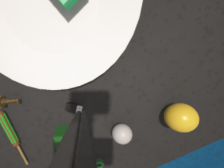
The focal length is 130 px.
is the ball located at (122, 133) nearer to camera compared to the plate located at (34, 17)
(Y/N) N
Estimate the distance from the camera to the point at (178, 21). Give it in mm. 193 mm
For this image, determine the depth of the nut located at (100, 164). Give it in mm. 254 mm
From this vantage point, how far off is the plug located at (73, 107), in mm? 198 mm
What's the additional depth of the point at (218, 79) compared with the screwdriver located at (10, 131), in mm? 47 mm
